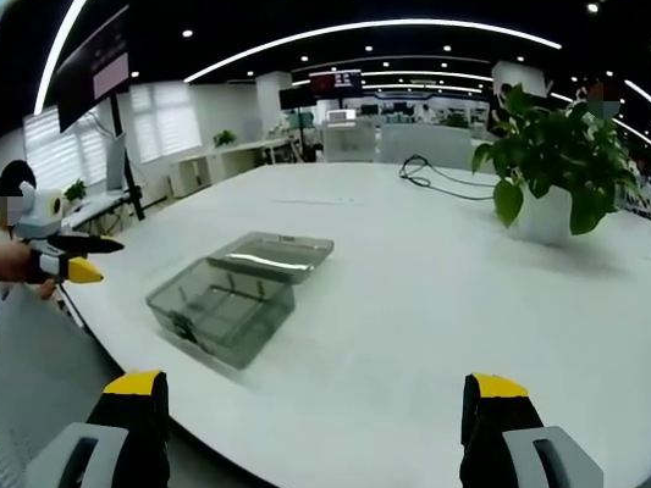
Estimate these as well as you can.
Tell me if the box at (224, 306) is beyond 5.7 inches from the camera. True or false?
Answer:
True
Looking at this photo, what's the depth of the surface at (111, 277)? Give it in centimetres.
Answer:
41.8
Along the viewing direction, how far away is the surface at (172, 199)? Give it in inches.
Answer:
171.1
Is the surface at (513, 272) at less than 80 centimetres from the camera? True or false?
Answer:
True
